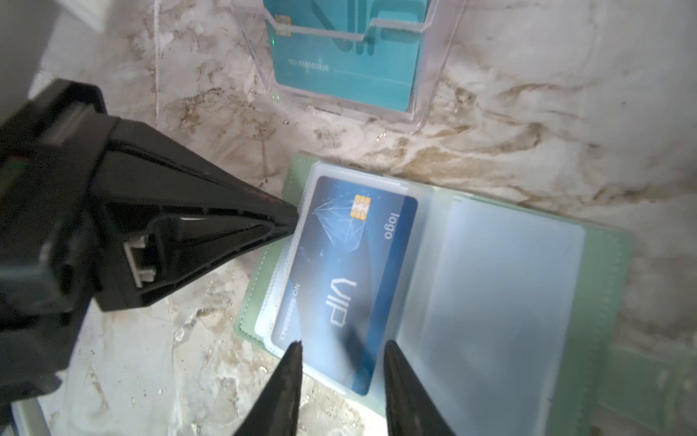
Distance of the stand at column 349, row 69 from the lens? Give it in mm.
125 mm
Measure the open holder at column 607, row 302 to the stand at column 349, row 69, straight line. Give it in mm.
146 mm
Find the real distance, not the image one, between the spot at pixel column 390, row 203 and the spot at pixel column 329, row 408. Give it in mm.
101 mm
Camera distance of the spot at pixel column 390, row 203? Give it in mm.
116 mm
Can you estimate how far the spot at pixel column 282, row 364 is from the spot at pixel column 168, row 116? Give it in mm.
204 mm
If you measured straight from the spot at pixel column 349, row 115 to the spot at pixel column 414, row 380 with a ruler, what would you get? Give it in mm.
124 mm
